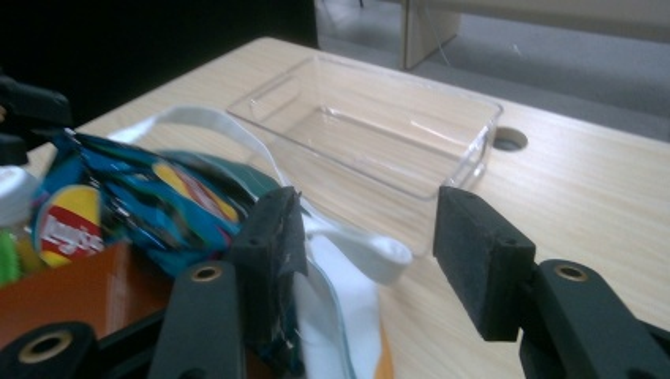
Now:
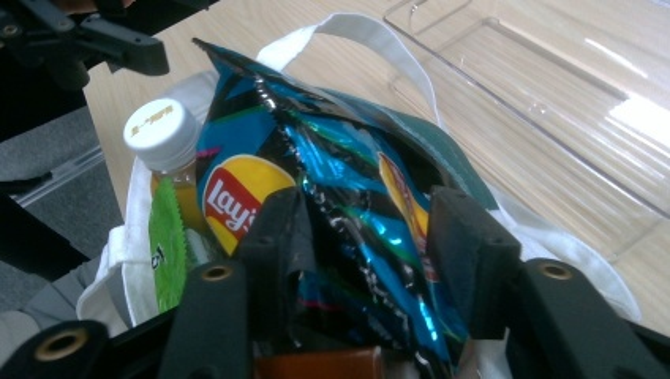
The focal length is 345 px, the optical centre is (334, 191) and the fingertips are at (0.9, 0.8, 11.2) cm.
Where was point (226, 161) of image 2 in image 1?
[58, 200]
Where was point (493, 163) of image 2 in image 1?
[332, 203]
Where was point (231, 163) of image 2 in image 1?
[58, 197]
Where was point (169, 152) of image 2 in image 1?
[6, 206]
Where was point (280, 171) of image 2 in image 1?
[98, 190]
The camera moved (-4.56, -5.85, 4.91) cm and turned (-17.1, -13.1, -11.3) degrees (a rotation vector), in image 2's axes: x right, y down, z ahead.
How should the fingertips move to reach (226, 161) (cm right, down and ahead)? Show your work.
Same point in image 1: (58, 200)
Lens distortion: small
Corrected for the turn = (58, 200) rotated by (17.1, 13.1, 11.3) degrees = (171, 57)
Parallax in y = 57 - 161 = -104 px
Pixels from centre = 57 - 191 = -134 px
Depth = (focal length * move down - pixels from centre * move ahead) / parallax = (345 * (-5.85) - (-134) * 4.91) / (-104) = (-2018.25 - (-657.94)) / (-104) = -1360.31 / (-104) = 13.1 cm
Right of the camera = (x - centre x) * depth / focal length = (226 - 334) * 13.1 / 345 = -4.1 cm
Down from the camera = (y - centre y) * depth / focal length = (161 - 191) * 13.1 / 345 = -1.1 cm
From the fingertips = (right, down, depth) - fingertips = (-4.1, -1.1, 13.1) - (0.9, 0.8, 11.2) = (-5.0, -1.9, 1.9) cm
Would the fingertips close on that exact spot? no
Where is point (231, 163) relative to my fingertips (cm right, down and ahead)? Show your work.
Same point in image 1: (58, 197)
Lens distortion: small
Corrected for the turn = (58, 197) rotated by (17.1, 13.1, 11.3) degrees = (171, 55)
Parallax in y = 55 - 163 = -108 px
Pixels from centre = 55 - 191 = -136 px
Depth = (focal length * move down - pixels from centre * move ahead) / parallax = (345 * (-5.85) - (-136) * 4.91) / (-108) = (-2018.25 - (-667.76)) / (-108) = -1350.49 / (-108) = 12.5 cm
Right of the camera = (x - centre x) * depth / focal length = (231 - 334) * 12.5 / 345 = -3.7 cm
Down from the camera = (y - centre y) * depth / focal length = (163 - 191) * 12.5 / 345 = -1.0 cm
From the fingertips = (right, down, depth) - fingertips = (-3.7, -1.0, 12.5) - (0.9, 0.8, 11.2) = (-4.6, -1.8, 1.3) cm
Would the fingertips close on that exact spot? no
